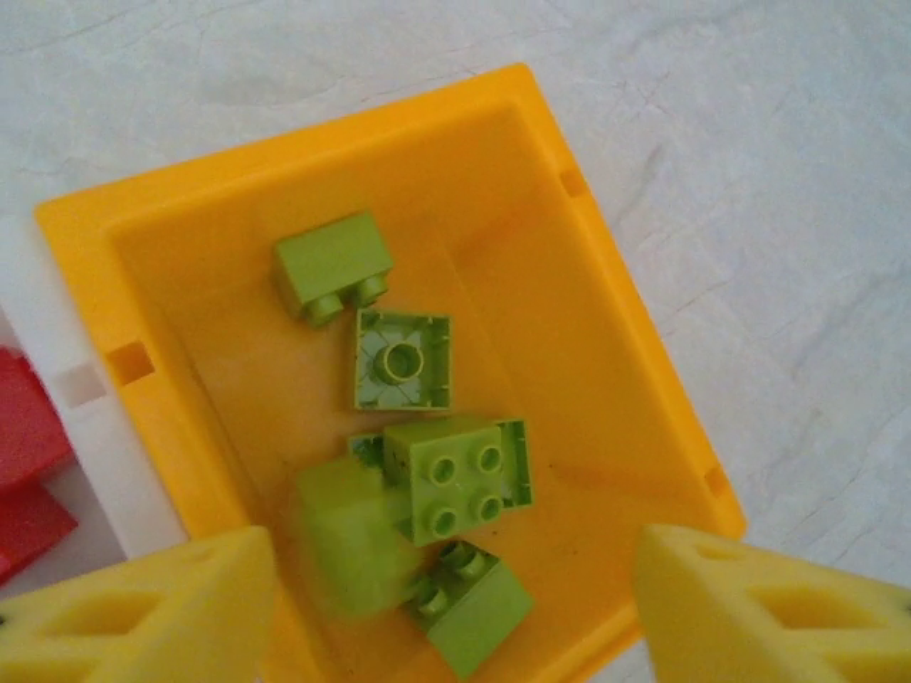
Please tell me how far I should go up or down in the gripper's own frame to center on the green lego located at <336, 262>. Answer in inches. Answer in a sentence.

The up/down offset of the green lego located at <336, 262> from the tool axis, in the end effector's frame, is 0.8 in up.

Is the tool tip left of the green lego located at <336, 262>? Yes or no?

no

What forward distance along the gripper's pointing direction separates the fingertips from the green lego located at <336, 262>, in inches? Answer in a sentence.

Along the gripper's pointing direction, the green lego located at <336, 262> lies ahead of the fingertips by 3.6 in.

